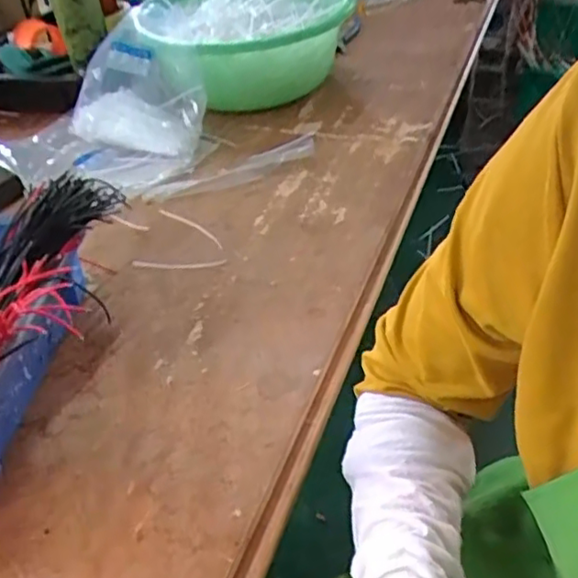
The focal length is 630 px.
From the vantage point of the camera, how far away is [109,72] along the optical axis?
33.36 inches

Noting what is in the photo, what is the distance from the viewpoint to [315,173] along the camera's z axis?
2.490 ft

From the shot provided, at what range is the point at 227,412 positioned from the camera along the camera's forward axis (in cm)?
50.1

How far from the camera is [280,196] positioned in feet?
2.395

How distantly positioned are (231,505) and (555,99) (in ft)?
1.066

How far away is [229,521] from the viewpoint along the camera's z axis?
1.424ft

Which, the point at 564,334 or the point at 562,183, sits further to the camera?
the point at 564,334

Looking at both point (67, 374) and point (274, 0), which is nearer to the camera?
point (67, 374)

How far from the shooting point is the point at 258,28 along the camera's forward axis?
88.4cm

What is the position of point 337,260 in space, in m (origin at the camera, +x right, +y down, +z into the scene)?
(0.048, -0.029, 0.631)

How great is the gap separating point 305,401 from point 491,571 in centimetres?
17.5

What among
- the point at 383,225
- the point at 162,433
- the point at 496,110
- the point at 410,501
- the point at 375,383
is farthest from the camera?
the point at 496,110

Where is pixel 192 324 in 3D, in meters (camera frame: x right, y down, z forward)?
(-0.090, 0.033, 0.582)

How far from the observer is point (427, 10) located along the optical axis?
113.7 cm

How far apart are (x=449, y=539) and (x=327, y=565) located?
24.7 cm

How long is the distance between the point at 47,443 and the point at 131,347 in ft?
0.355

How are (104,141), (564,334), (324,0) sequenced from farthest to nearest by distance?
1. (324,0)
2. (104,141)
3. (564,334)

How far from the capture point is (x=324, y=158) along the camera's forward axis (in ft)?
2.557

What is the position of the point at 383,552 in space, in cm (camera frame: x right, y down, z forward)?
(5.3, 14.8, 35.7)

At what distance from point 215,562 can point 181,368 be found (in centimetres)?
17.2

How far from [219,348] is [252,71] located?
0.445 meters

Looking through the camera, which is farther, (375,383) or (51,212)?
(51,212)

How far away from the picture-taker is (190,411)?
506mm
